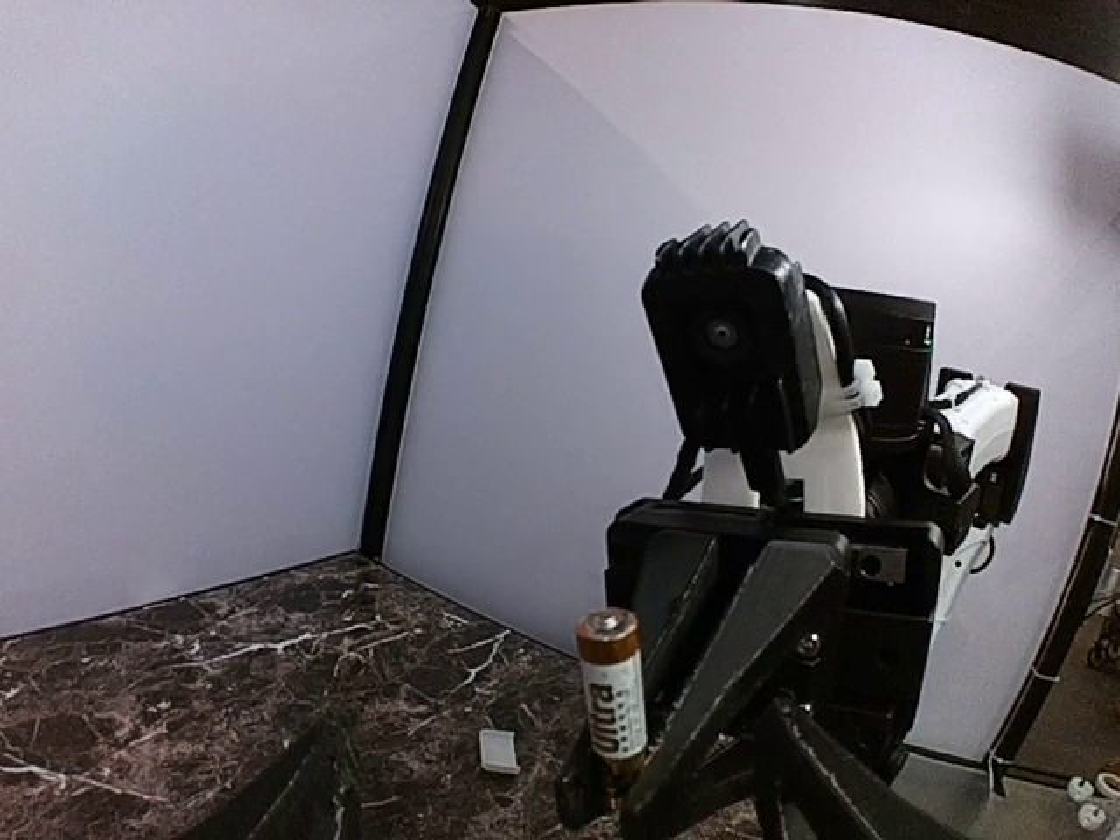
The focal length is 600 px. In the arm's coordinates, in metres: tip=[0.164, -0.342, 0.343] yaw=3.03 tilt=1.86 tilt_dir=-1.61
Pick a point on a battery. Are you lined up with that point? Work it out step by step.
Battery: at (608, 630)
Spot straight below the gripper: (559, 740)
Error right in the picture: about 0.004 m
Error up in the picture: about 0.003 m
Picture right, in the arm's axes = (cos(yaw), sin(yaw)) = (cos(3.03), sin(3.03)) = (-0.994, 0.111)
Picture up, in the arm's axes = (-sin(yaw), cos(yaw)) = (-0.111, -0.994)
Move = error right * picture right + error up * picture up = 0.004 * (-0.994, 0.111) + 0.003 * (-0.111, -0.994) = (-0.004, -0.003) m
Goal = tip + move = (0.164, -0.342) + (-0.004, -0.003) = (0.160, -0.345) m
Length of the move = sqrt((-0.004)^2 + (-0.003)^2) = 0.005 m
Lined up (within 0.02 m)? 0.005 < 0.02, so yes
